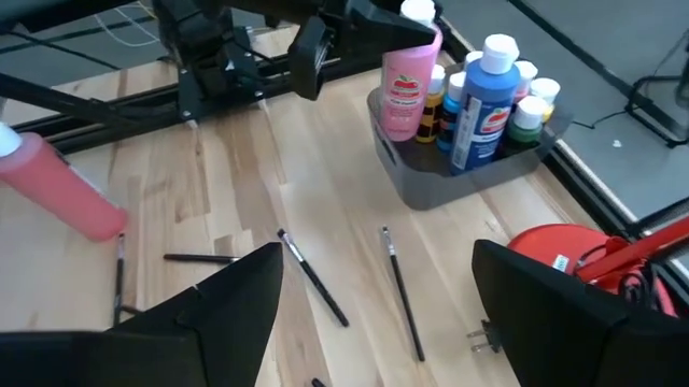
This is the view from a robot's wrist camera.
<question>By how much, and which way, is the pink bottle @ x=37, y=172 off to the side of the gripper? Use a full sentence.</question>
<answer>Taken left-right from the claw, the pink bottle @ x=37, y=172 is located 30.0 cm to the left.</answer>
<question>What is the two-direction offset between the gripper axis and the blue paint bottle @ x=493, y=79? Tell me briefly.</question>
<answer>Shift 11.8 cm to the right and 4.2 cm up.</answer>
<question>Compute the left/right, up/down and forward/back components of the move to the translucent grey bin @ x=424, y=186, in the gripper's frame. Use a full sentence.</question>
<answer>You'd move 6.6 cm to the right, 6.6 cm down and 25.0 cm forward.</answer>
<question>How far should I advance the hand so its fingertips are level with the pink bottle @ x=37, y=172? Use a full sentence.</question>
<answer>Looking down the gripper's axis, the fingertips are behind the pink bottle @ x=37, y=172 by 20.8 cm.</answer>
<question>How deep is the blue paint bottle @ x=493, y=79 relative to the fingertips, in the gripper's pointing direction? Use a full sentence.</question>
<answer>Ignoring sideways offset, the blue paint bottle @ x=493, y=79 is ahead of the fingertips along the approach axis by 23.7 cm.</answer>
